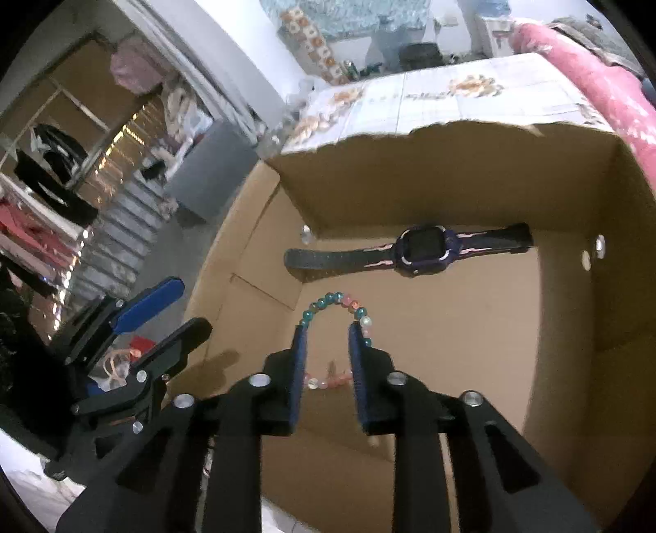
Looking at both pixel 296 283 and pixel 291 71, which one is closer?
pixel 296 283

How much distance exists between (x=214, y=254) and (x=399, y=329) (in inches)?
6.26

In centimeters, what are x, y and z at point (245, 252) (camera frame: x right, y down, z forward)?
(-6.7, -1.5, 20.5)

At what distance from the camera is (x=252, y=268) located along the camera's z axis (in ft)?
0.70

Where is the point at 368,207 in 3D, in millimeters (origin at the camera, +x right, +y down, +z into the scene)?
(43, -63, 240)

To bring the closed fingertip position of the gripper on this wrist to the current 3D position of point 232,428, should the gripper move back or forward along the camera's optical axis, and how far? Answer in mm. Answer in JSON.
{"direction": "back", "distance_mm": 73}

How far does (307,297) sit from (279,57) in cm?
194.0

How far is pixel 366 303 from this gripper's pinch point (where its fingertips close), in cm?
10.2

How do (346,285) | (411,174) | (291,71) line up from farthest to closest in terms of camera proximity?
(291,71)
(346,285)
(411,174)

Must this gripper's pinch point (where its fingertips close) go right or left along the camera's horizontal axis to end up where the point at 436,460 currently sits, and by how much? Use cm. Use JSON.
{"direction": "right", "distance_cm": 2.6}

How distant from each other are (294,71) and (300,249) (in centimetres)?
196.5

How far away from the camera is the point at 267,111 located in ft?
5.04

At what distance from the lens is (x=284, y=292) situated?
0.25m

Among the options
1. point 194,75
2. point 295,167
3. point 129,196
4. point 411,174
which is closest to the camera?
point 411,174

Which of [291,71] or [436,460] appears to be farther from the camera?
[291,71]

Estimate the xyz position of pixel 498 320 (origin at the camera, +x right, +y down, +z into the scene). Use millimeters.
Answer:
(135, 38, 159)

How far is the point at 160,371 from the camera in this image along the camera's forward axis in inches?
4.00

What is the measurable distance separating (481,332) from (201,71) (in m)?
1.92

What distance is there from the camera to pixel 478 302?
0.17 meters

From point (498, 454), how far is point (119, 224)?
2619 mm

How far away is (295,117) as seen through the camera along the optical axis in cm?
142.4

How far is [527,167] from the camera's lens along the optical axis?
0.433 feet

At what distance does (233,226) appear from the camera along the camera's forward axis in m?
0.19

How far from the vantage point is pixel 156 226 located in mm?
2049

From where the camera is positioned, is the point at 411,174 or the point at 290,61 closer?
the point at 411,174

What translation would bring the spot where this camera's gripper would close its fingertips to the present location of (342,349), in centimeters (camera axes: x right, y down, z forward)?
(1.4, 3.3, 8.7)

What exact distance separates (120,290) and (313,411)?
8.062 feet
